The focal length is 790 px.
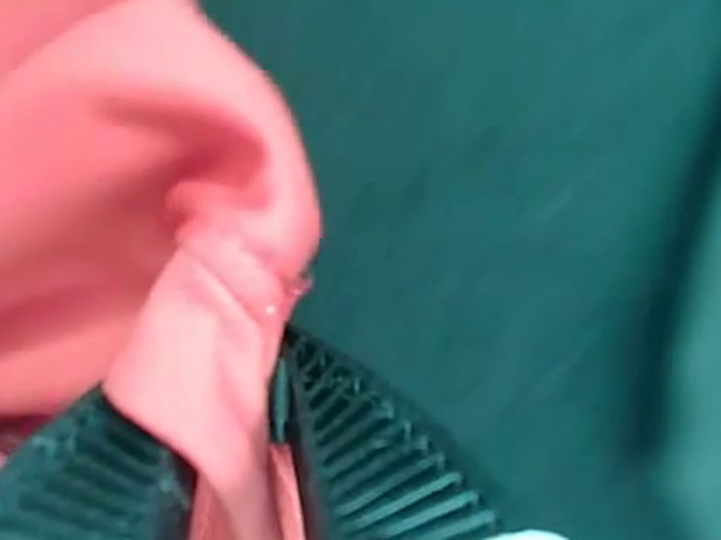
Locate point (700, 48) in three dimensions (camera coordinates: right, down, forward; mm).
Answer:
(71, -46, 171)

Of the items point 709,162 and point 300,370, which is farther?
point 709,162

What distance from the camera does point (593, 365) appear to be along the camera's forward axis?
0.183 meters

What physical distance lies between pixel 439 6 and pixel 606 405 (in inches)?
3.71

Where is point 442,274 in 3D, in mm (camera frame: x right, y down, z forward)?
(18, 1, 176)

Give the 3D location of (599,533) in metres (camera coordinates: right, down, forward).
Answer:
(0.053, 0.058, 0.191)

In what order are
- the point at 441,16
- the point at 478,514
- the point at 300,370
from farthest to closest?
1. the point at 441,16
2. the point at 300,370
3. the point at 478,514

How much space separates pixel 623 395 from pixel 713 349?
0.021 m

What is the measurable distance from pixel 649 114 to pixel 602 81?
1.2 centimetres

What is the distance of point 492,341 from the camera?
18.0 centimetres

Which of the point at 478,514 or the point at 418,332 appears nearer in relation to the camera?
the point at 478,514

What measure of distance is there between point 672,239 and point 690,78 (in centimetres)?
3.4

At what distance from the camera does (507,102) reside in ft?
0.556

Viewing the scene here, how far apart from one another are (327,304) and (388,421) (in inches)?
2.78

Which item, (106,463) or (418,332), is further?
(418,332)

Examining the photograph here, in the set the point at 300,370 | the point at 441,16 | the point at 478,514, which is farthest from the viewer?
the point at 441,16

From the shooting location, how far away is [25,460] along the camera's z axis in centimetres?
9.2

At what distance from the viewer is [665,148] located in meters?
0.174

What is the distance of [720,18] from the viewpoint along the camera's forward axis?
170 millimetres

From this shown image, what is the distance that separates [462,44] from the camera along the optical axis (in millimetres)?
166

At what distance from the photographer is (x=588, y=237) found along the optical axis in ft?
0.579

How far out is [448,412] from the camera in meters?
0.182
